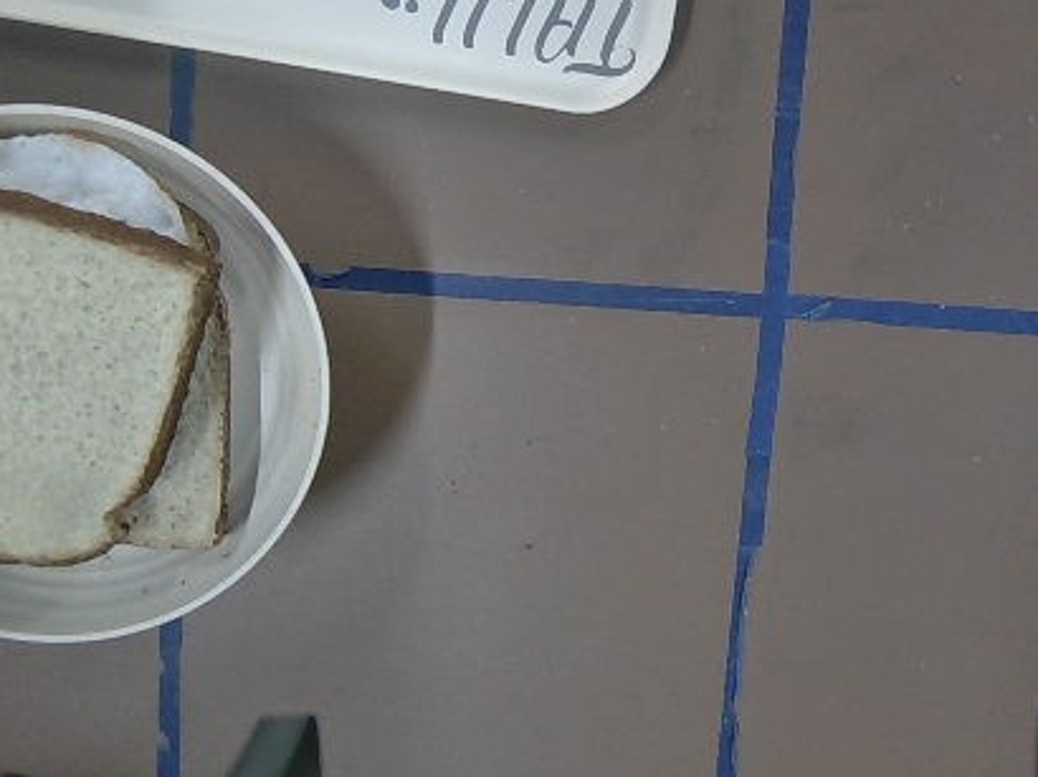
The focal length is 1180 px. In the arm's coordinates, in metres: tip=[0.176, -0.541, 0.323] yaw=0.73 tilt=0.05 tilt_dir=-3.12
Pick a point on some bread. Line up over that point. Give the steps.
Bread: pixel (36, 335)
Spot straight below the gripper: (648, 390)
Offset right in the image ≈ -0.216 m
Offset up in the image ≈ 0.034 m
Image right, in the arm's axes = (cos(yaw), sin(yaw)) = (cos(0.73), sin(0.73)) = (0.745, 0.667)
Image up, in the arm's axes = (-sin(yaw), cos(yaw)) = (-0.667, 0.745)
Move = offset right × image right + offset up × image up = -0.216 × (0.745, 0.667) + 0.034 × (-0.667, 0.745) = (-0.184, -0.119) m
New position = tip + move = (0.176, -0.541) + (-0.184, -0.119) = (-0.008, -0.660) m
Distance to move = √((-0.184)² + (-0.119)²) = 0.219 m
Lined up before the move (within 0.02 m)? 0.219 ≥ 0.02, so no
